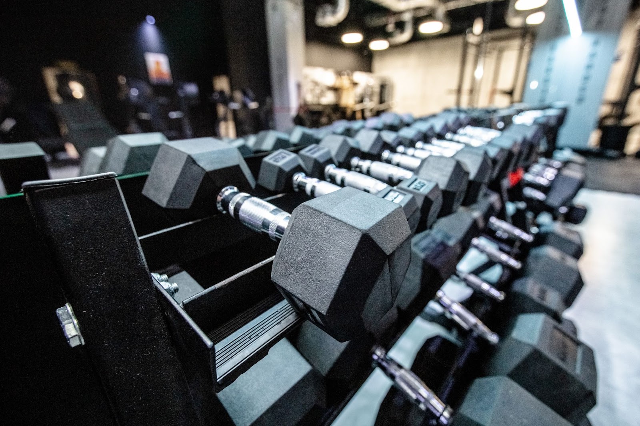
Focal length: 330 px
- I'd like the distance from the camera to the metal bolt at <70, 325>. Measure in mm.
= 217
